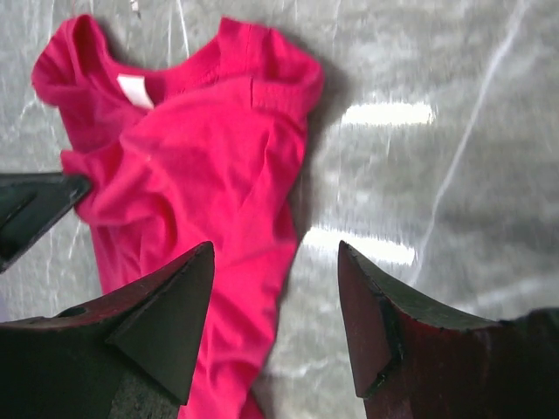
end effector approach offset of the white label	135 millimetres
the red cloth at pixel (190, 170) horizontal side vs hand	Left
sideways alignment to the white label	102 millimetres to the left
